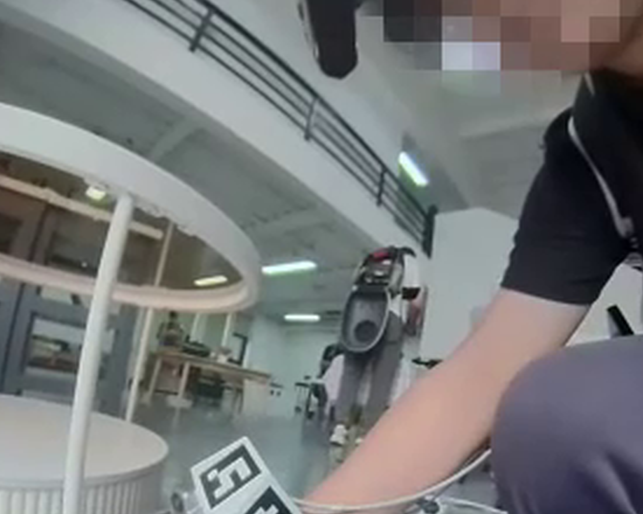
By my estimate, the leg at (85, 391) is 0.183 m from the camera.
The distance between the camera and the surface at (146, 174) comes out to 0.236 m.
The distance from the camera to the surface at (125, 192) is 0.226 m.
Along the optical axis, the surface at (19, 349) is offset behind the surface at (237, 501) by 0.648 m.
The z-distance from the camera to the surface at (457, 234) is 6.440 m.
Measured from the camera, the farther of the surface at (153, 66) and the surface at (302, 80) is the surface at (302, 80).
